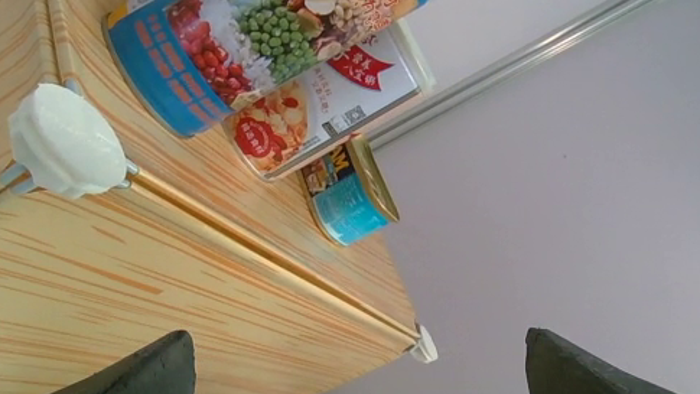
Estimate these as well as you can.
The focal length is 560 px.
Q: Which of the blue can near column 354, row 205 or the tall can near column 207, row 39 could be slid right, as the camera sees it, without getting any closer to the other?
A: The blue can
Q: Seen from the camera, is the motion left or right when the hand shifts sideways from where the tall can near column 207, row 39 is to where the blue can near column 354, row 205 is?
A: Right
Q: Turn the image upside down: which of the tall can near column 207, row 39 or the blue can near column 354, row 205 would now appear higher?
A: The blue can
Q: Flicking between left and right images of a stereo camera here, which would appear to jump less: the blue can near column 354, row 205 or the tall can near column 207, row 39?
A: The blue can
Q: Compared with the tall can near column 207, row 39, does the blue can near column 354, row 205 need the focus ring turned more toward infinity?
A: Yes
